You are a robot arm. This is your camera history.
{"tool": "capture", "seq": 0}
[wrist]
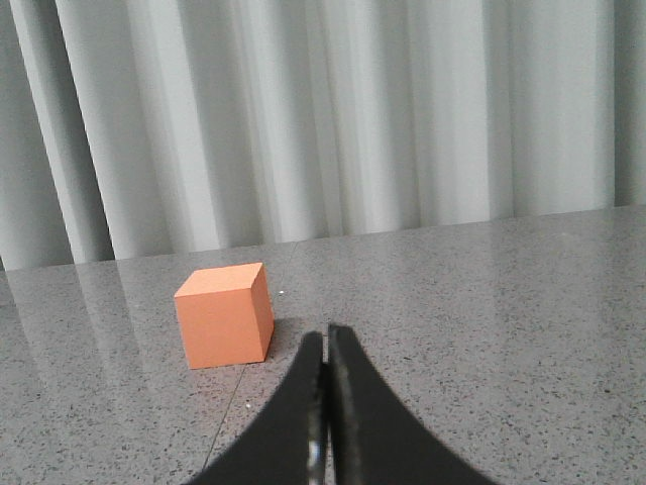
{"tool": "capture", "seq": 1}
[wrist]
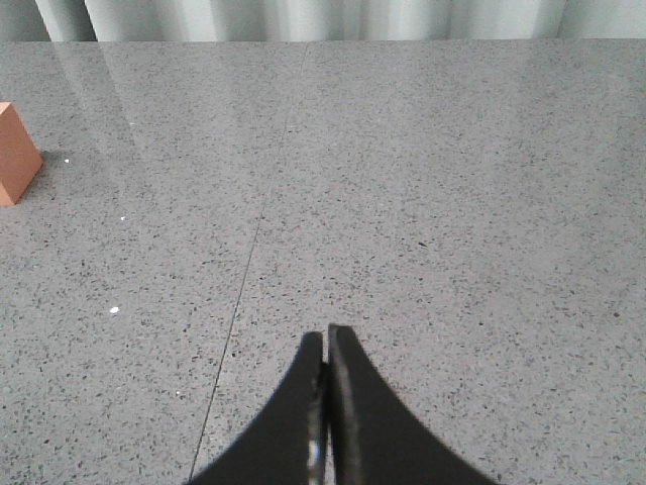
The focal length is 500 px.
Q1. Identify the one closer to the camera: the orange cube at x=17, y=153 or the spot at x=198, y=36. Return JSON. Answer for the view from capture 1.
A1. {"answer": "orange cube at x=17, y=153"}

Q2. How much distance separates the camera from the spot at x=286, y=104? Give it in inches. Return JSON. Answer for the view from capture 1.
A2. {"answer_in": 20.3}

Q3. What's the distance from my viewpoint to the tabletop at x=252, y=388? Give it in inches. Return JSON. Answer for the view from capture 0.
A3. {"answer_in": 13.9}

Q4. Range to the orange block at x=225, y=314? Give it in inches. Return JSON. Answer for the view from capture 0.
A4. {"answer_in": 15.0}

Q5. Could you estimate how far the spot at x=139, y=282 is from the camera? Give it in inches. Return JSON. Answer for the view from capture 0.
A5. {"answer_in": 24.6}

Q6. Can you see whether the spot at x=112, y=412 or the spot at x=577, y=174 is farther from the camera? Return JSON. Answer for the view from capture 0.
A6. {"answer": "spot at x=577, y=174"}

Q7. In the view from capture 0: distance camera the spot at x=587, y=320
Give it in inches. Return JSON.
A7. {"answer_in": 15.2}

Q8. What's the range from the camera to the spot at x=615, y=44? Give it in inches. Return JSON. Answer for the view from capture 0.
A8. {"answer_in": 25.7}

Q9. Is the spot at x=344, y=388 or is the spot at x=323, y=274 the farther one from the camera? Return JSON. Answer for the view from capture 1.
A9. {"answer": "spot at x=323, y=274"}

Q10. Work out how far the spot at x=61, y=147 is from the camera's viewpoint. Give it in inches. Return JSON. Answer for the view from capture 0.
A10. {"answer_in": 28.2}

